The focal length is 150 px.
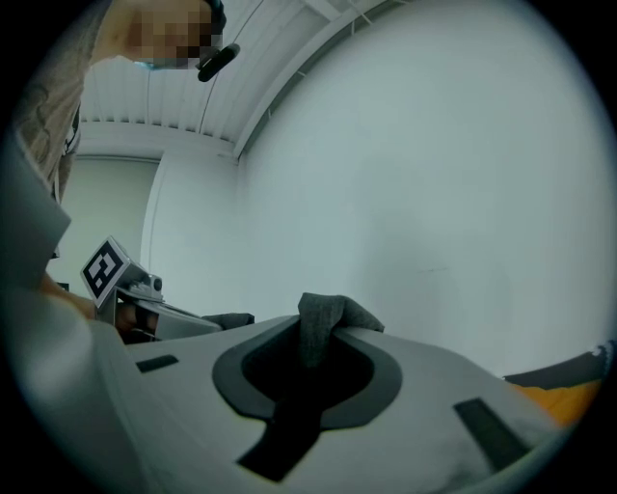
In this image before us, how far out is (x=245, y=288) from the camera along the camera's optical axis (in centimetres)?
148.1

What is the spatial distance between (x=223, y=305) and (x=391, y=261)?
5.446 ft

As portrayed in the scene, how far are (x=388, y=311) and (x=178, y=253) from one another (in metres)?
1.818

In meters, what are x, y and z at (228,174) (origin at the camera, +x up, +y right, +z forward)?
(0.977, -1.110, 1.733)

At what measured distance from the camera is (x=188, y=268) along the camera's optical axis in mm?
1259

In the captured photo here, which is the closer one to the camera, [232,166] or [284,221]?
[284,221]

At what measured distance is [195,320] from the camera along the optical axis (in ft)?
0.369

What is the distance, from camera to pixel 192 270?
1281 millimetres

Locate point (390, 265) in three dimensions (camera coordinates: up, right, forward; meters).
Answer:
(-0.073, 0.293, 0.479)

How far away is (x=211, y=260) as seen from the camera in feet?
4.689

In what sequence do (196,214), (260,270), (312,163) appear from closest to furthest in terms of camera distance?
(312,163) < (260,270) < (196,214)

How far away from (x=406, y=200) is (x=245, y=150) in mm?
2253

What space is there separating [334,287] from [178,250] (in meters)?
1.589

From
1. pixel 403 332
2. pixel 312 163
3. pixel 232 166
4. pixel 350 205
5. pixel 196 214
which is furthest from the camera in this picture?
pixel 232 166

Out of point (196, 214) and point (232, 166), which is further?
point (232, 166)

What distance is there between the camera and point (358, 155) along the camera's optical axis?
1.916ft

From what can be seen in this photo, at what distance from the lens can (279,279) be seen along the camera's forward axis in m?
0.993

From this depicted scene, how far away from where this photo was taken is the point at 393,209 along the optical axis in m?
0.475

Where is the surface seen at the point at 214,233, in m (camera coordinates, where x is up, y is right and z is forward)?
(0.142, -1.088, 1.505)

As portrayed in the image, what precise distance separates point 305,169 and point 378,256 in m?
0.679

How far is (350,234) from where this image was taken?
609 mm

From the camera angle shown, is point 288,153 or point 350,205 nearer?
point 350,205

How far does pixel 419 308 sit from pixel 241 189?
6.673ft
